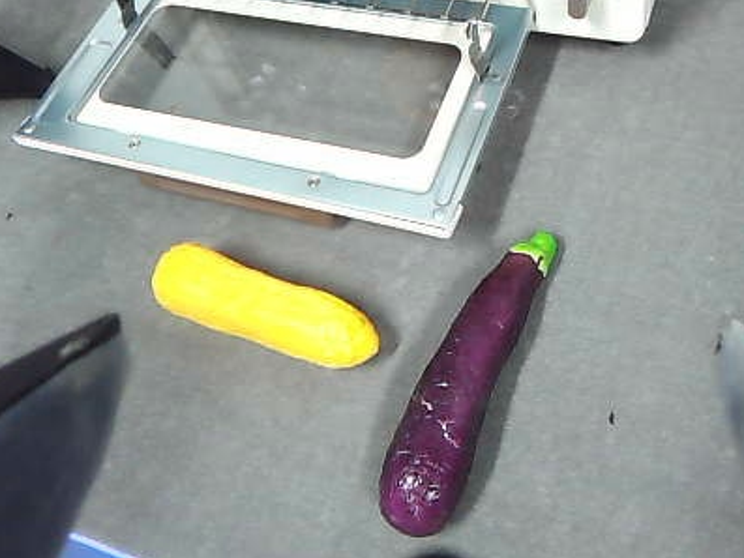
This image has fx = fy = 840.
[request] Please estimate how far the dark purple vegetable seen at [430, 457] lies ahead of the gripper tips along its pointing axis.
[reply] 183 millimeters
